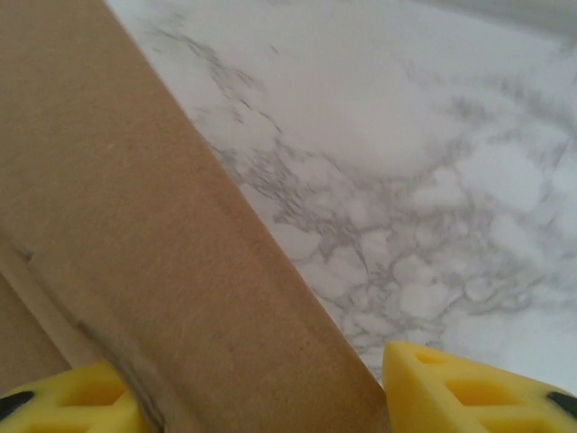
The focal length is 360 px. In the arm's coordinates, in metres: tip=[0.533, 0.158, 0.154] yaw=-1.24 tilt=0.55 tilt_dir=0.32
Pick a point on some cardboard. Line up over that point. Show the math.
Cardboard: pixel (141, 180)
Going straight down, the gripper lands at: (290, 299)
Error right in the image ≈ -0.032 m
Error up in the image ≈ 0.042 m
Image right, in the arm's axes = (cos(yaw), sin(yaw)) = (cos(-1.24), sin(-1.24)) = (0.325, -0.946)
Image up, in the arm's axes = (-sin(yaw), cos(yaw)) = (0.946, 0.325)
Move = error right · image right + error up · image up = -0.032 · (0.325, -0.946) + 0.042 · (0.946, 0.325) = (0.029, 0.044) m
Target = tip + move = (0.533, 0.158) + (0.029, 0.044) = (0.562, 0.202) m
Distance to move = √(0.029² + 0.044²) = 0.053 m
Lined up to begin with (within 0.02 m)? 0.053 ≥ 0.02, so no
